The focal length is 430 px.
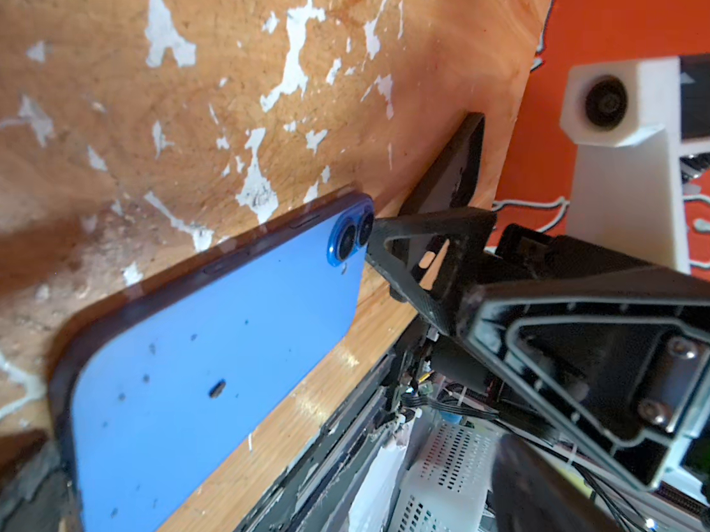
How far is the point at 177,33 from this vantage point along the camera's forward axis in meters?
0.082

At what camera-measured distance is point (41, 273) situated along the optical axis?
7.3 centimetres

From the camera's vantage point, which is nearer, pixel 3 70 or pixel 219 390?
pixel 3 70

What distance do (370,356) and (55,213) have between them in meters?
0.259

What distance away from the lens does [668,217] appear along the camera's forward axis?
0.195m

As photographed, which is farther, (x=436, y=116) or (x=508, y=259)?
(x=436, y=116)

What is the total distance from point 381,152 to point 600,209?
100mm

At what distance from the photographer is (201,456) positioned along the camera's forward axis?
13.4 centimetres

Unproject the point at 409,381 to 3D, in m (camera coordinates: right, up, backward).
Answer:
(0.043, -0.095, -0.416)

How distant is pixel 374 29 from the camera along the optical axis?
0.536 feet

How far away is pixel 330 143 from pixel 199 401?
9.5cm

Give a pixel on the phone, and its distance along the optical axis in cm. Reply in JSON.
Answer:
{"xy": [209, 382], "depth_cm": 12.5}

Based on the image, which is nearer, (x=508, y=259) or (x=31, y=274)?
(x=31, y=274)

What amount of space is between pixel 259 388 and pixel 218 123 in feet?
0.302

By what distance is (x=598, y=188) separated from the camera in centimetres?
21.7

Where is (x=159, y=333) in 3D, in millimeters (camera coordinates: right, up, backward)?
(-48, -16, -100)

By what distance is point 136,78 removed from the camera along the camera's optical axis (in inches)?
3.02

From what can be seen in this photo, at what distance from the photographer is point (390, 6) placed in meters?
0.168
